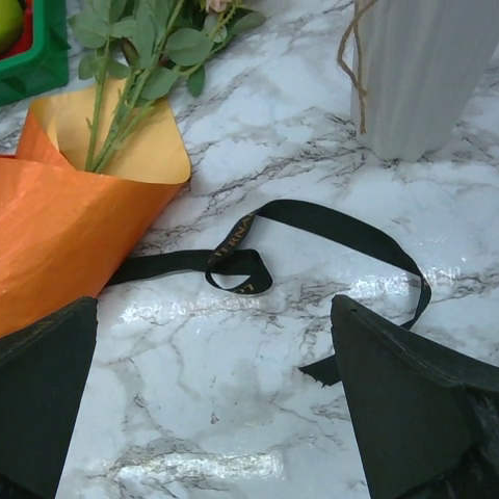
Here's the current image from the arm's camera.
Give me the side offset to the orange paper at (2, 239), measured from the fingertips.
left: 161 mm
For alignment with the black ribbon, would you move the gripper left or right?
right
